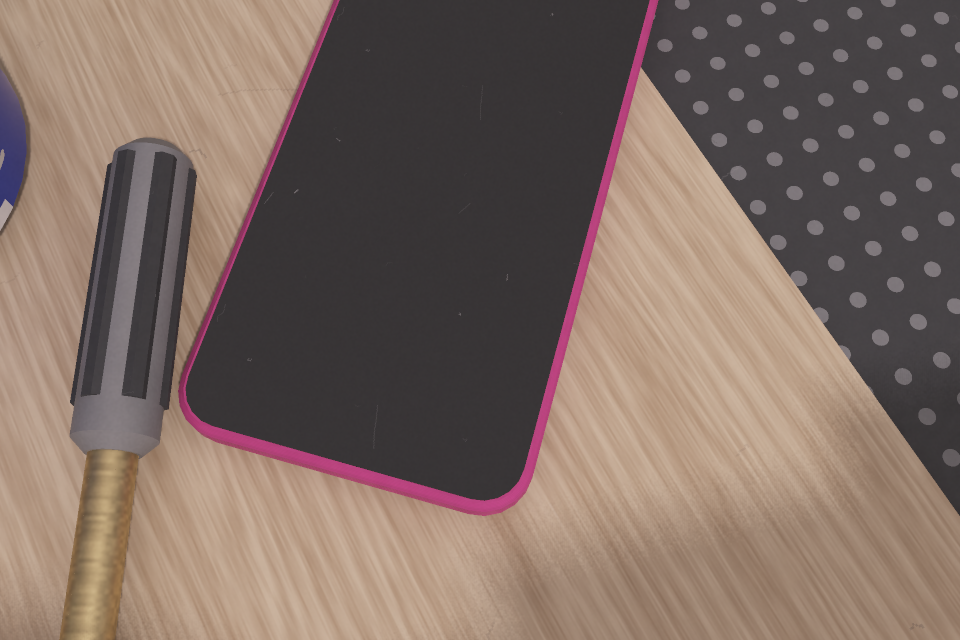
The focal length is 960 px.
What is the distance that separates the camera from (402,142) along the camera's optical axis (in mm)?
217

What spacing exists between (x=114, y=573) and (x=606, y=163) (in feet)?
0.433

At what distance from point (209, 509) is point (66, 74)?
0.114 meters

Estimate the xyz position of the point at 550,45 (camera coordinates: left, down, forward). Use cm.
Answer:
(-1.7, -6.4, 22.6)

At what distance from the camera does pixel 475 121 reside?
21.9cm

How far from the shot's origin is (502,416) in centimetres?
19.5

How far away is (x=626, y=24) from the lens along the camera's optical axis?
228mm

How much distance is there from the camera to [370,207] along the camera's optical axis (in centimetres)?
21.1

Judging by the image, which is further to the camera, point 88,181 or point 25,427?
point 88,181

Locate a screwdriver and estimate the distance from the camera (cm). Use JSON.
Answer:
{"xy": [125, 364], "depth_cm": 18.9}

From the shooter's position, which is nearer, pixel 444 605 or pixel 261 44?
pixel 444 605

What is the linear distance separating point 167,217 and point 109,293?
0.021 metres

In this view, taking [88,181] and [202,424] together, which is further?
[88,181]

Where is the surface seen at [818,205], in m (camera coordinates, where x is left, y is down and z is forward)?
(-0.078, -0.026, 0.222)

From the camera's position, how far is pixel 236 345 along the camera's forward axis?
20.0 centimetres

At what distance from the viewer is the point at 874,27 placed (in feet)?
0.786

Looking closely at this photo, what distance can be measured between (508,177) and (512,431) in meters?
0.058

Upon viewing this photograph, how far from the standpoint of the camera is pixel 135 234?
19.9 centimetres
